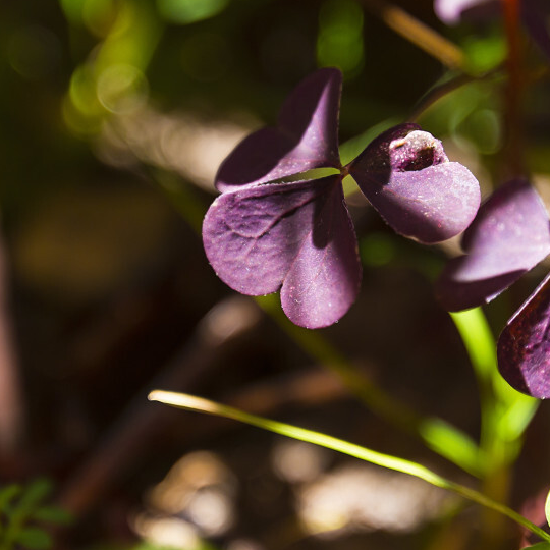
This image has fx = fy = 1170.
What is the true 3D distance from the purple shamrock leaf at (317, 208) to the green stem at (344, 449)? A rough figure will do.
Answer: 1 inch
Let's figure out how wide the purple shamrock leaf at (317, 208) is.
a. 2 inches b. 1 inch
Answer: b
